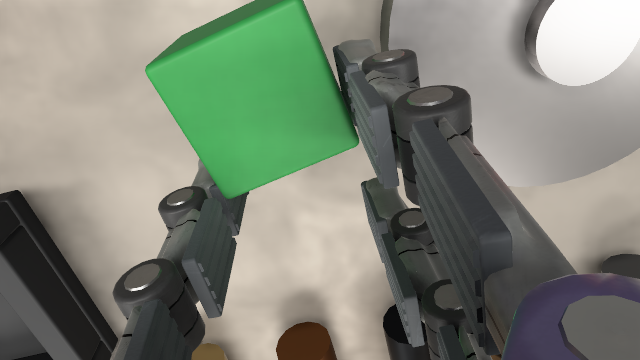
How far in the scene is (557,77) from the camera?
18.4cm

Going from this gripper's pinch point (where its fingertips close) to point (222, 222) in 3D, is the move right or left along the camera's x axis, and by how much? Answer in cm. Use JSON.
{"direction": "left", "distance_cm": 2.1}

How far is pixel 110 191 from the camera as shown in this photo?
234 mm

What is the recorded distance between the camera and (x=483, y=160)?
71 mm

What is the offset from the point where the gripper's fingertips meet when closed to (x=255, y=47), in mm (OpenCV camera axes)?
(-9, -35, -36)

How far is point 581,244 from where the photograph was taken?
0.27 metres

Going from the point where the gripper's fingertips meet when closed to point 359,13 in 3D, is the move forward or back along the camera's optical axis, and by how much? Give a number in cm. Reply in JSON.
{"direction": "forward", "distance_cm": 5.2}

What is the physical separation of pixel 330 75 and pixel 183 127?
43mm

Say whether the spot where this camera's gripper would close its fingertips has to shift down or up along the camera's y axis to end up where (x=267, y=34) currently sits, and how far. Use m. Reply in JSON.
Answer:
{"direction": "up", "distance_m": 0.038}

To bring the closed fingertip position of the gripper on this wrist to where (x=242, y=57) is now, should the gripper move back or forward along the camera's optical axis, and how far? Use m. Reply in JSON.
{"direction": "back", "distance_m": 0.035}

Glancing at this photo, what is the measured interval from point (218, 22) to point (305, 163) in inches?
1.98

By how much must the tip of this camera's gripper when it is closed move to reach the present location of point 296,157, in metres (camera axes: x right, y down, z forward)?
(0.001, -0.007, -0.020)

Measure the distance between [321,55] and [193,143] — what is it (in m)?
0.04

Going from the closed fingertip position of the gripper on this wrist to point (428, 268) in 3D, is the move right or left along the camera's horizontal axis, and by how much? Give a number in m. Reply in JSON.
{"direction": "right", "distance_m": 0.039}

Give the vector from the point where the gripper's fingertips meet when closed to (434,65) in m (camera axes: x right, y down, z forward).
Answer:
(0.058, -0.052, 0.044)

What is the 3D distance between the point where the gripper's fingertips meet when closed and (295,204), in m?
0.10

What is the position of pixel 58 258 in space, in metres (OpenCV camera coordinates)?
(-0.150, 0.045, 0.247)

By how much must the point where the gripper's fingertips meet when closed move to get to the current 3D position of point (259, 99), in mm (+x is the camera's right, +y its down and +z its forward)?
(-9, -23, -30)

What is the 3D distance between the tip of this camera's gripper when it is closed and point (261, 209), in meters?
0.10

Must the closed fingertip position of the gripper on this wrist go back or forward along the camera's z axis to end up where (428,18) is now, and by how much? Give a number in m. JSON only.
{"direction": "forward", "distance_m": 0.035}
